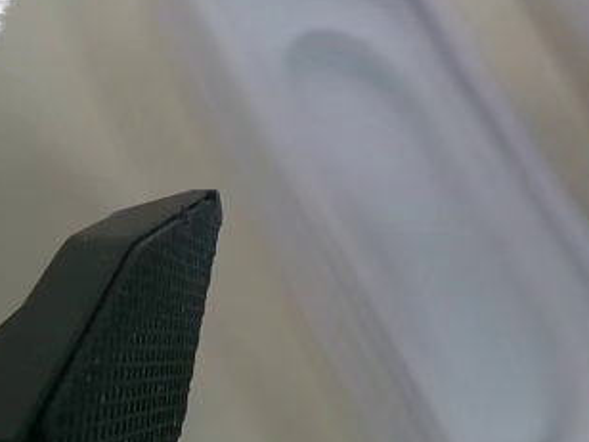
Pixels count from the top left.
Query: depth of the surface at (x=144, y=14) relative to the surface at (x=152, y=431), how much more
Use inches.
Result: 5.1
